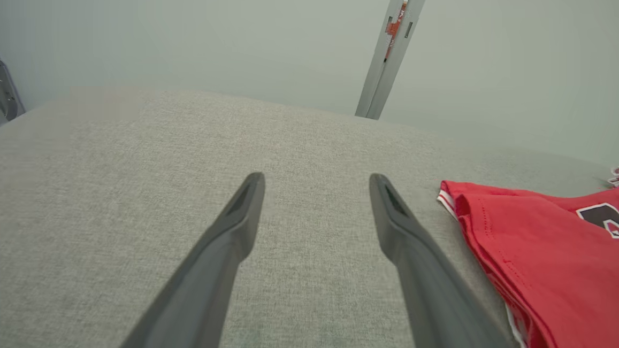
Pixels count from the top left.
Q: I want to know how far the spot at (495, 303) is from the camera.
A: 19 cm
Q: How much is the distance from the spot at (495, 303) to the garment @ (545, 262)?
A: 7 cm
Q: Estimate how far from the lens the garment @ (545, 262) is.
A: 21 cm
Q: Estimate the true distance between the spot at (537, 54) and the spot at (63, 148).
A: 97 cm
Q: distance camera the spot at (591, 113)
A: 74 cm
